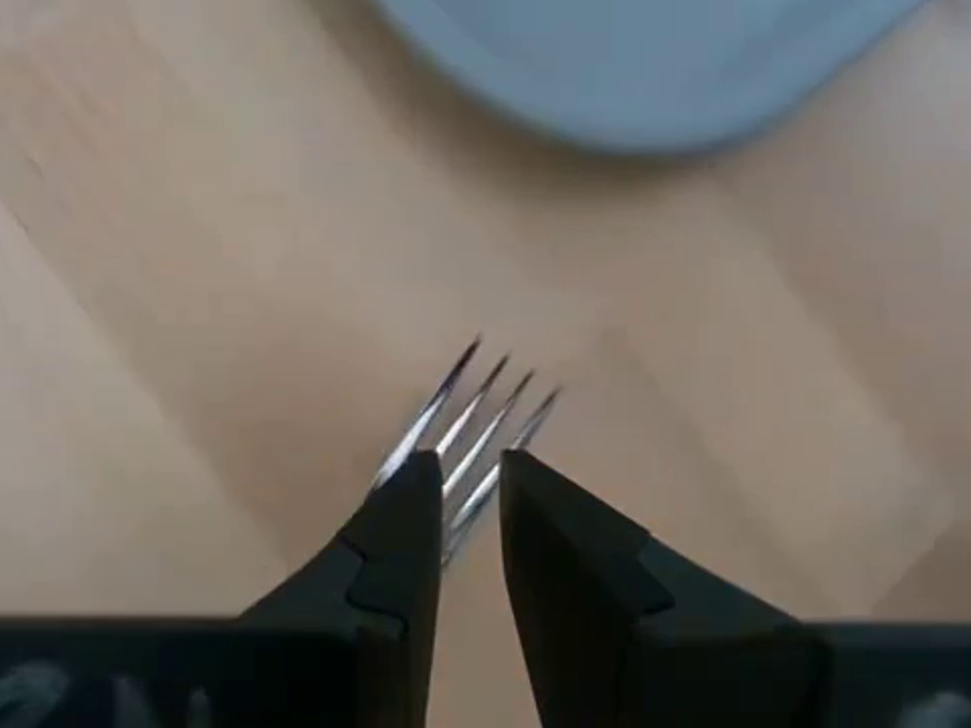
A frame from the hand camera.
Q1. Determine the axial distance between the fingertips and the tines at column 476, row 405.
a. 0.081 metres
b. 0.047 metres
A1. b

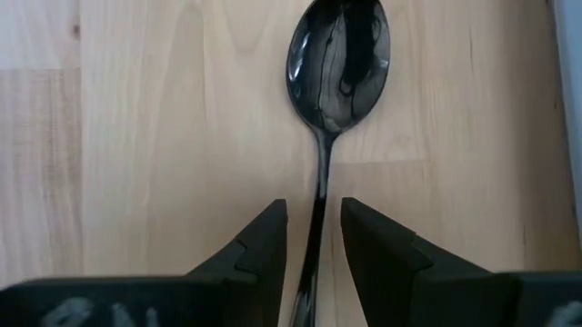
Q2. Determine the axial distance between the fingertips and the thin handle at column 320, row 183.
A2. 0.011 metres

